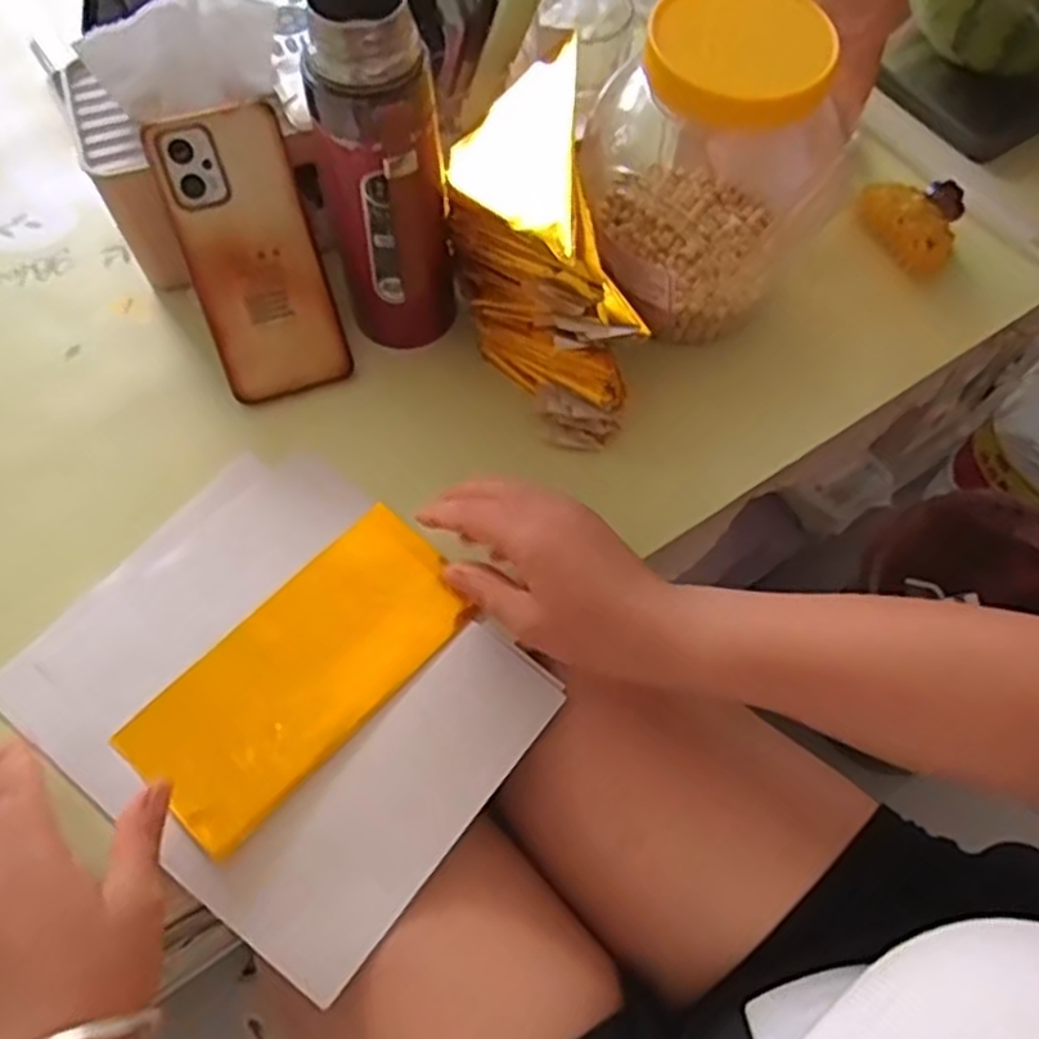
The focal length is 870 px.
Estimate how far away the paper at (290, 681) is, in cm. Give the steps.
Edges: (169, 807), (440, 556)
True size across the line of sight ≈ 19.9 cm
Apparent size = √((440 - 169)² + (807 - 556)²) = 369 px
Depth = focal length · true size / apparent size = 870 · 19.9 / 369 = 46.9 cm
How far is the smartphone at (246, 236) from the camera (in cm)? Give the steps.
Edges: (204, 112), (295, 394)
True size across the line of sight ≈ 17.5 cm
Apparent size = √((295 - 204)² + (394 - 112)²) = 296 px
Depth = focal length · true size / apparent size = 870 · 17.5 / 296 = 51.4 cm
